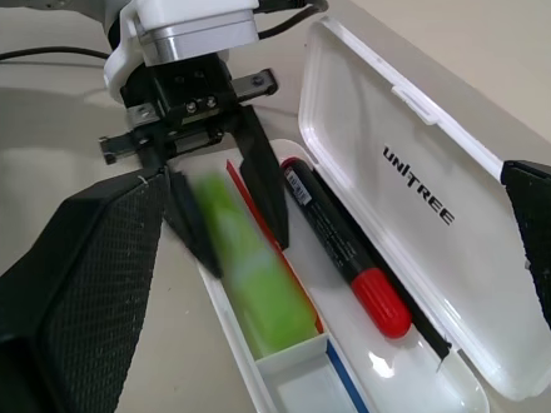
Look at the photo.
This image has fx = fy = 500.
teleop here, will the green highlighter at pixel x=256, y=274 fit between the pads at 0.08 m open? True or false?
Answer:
true
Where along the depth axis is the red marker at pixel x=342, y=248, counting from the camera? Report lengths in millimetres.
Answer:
~259 mm
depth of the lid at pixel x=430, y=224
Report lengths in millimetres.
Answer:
~237 mm
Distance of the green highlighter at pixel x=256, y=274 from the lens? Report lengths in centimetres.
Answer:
~25.2 cm
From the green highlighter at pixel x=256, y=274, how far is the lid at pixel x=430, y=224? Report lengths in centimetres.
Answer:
~9.1 cm
